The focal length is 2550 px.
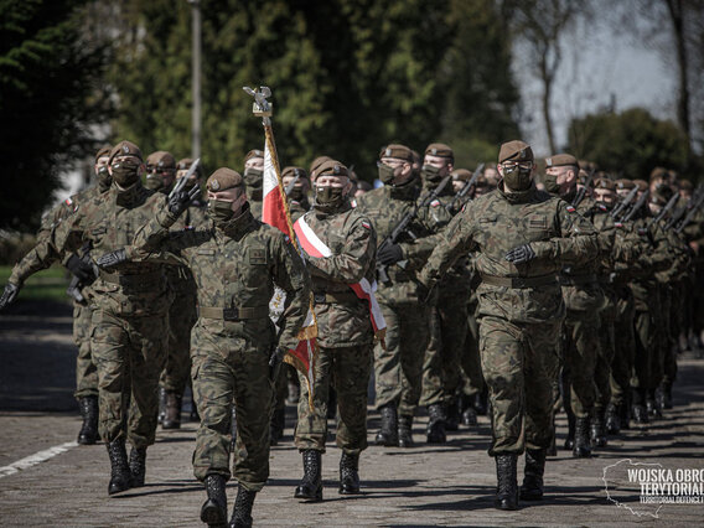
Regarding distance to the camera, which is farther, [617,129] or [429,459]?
[617,129]

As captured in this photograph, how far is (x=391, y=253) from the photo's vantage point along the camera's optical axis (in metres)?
21.2

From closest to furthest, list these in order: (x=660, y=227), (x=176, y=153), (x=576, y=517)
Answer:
(x=576, y=517), (x=660, y=227), (x=176, y=153)

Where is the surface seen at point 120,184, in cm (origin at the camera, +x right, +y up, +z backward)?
(-167, 58, -1849)

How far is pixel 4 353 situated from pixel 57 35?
1000 centimetres

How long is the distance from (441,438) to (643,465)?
10.4ft

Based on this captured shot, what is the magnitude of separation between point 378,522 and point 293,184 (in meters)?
7.69

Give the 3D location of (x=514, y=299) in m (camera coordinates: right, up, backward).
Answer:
(1.09, -0.24, -17.05)

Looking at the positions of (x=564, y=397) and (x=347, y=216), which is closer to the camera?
(x=347, y=216)

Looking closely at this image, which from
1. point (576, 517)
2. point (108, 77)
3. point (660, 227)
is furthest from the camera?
point (108, 77)

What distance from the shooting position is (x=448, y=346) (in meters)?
24.6

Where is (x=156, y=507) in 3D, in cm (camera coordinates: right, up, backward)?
(-127, -159, -1662)

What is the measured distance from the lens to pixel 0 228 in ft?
173

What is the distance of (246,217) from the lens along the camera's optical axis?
15184mm

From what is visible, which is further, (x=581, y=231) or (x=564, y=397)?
(x=564, y=397)

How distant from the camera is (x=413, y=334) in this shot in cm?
2243

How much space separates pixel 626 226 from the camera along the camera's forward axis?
79.2 feet

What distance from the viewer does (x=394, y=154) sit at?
2224 centimetres

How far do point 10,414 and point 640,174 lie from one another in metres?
45.3

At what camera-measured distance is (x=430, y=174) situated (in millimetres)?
24208

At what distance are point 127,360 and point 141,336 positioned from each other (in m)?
0.23

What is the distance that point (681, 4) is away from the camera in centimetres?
7631

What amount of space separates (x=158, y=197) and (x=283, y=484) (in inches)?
92.0
